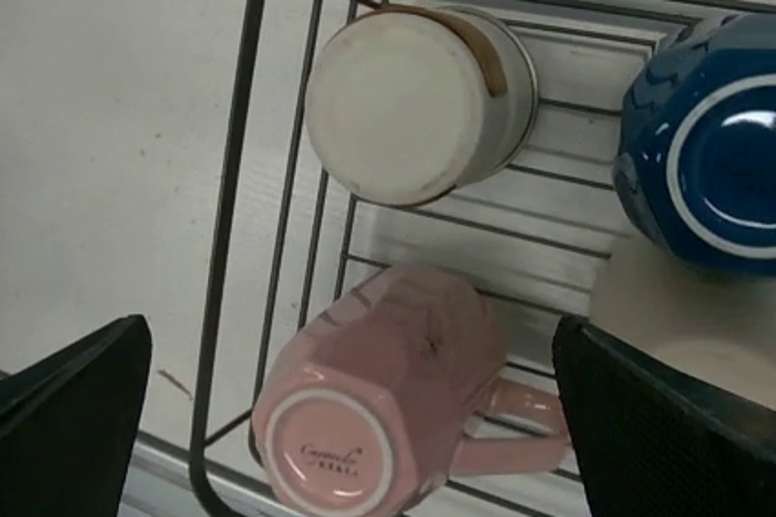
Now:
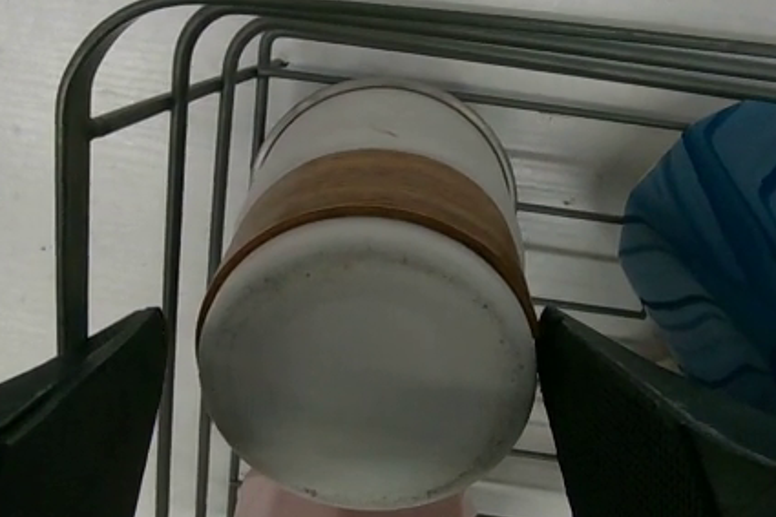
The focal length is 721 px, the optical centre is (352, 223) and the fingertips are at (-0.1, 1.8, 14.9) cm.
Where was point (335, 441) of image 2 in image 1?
[368, 146]
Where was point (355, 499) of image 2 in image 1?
[380, 191]
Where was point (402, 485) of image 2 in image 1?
[404, 177]
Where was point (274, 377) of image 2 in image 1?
[338, 103]
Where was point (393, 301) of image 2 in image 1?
[402, 52]
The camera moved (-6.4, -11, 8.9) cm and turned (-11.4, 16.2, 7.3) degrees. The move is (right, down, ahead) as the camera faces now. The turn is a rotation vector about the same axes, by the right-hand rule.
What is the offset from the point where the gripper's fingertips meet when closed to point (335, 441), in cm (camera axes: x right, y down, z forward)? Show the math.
Match in image 1: (368, 146)
Lens distortion: small
Without the rotation = (368, 146) rotated by (11.4, -16.2, -7.3) degrees = (135, 1)
Shift in y = 1 - 441 = -440 px
Pixels from centre = 1 - 223 = -222 px
Depth = (focal length * move down - pixels from centre * move ahead) / shift = (721 * (-11) - (-222) * 8.9) / (-440) = (-7931 - (-1975.8)) / (-440) = -5955.2 / (-440) = 13.5 cm
Right of the camera = (x - centre x) * depth / focal length = (335 - 352) * 13.5 / 721 = -0.3 cm
Down from the camera = (y - centre y) * depth / focal length = (441 - 223) * 13.5 / 721 = 4.1 cm
Offset = (right, down, depth) - fingertips = (-0.3, 4.1, 13.5) - (-0.1, 1.8, 14.9) = (-0.2, 2.3, -1.4) cm
Is that point where the fingertips would close? maybe
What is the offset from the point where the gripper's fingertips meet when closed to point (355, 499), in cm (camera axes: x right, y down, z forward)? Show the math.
Match in image 1: (380, 191)
Lens distortion: small
Without the rotation = (380, 191) rotated by (11.4, -16.2, -7.3) degrees = (156, 50)
Shift in y = 50 - 499 = -449 px
Pixels from centre = 50 - 223 = -173 px
Depth = (focal length * move down - pixels from centre * move ahead) / shift = (721 * (-11) - (-173) * 8.9) / (-449) = (-7931 - (-1539.7)) / (-449) = -6391.3 / (-449) = 14.2 cm
Right of the camera = (x - centre x) * depth / focal length = (355 - 352) * 14.2 / 721 = 0.1 cm
Down from the camera = (y - centre y) * depth / focal length = (499 - 223) * 14.2 / 721 = 5.4 cm
Offset = (right, down, depth) - fingertips = (0.1, 5.4, 14.2) - (-0.1, 1.8, 14.9) = (0.2, 3.6, -0.7) cm
Is that point where the fingertips would close? maybe
